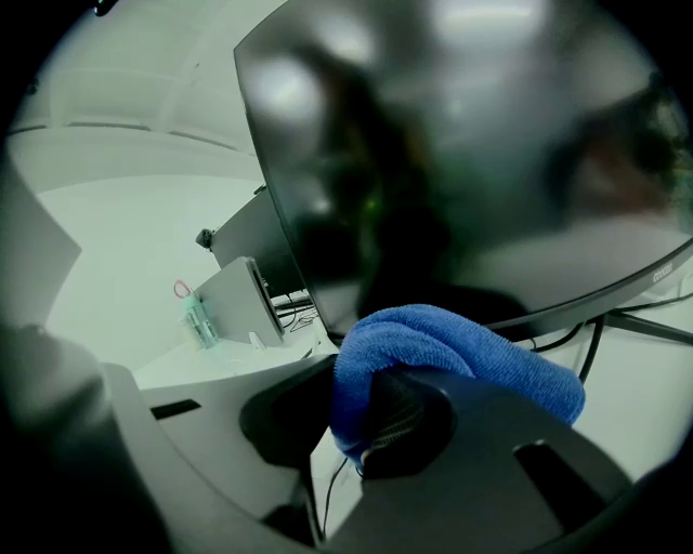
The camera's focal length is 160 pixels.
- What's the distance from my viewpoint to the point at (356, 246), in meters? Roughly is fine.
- Roughly 0.10 meters from the viewpoint.
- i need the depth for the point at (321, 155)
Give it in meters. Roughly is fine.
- About 0.09 meters.
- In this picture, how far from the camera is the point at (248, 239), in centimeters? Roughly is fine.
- 57 centimeters.
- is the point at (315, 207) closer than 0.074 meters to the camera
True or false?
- False
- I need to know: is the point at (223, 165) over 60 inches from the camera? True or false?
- True
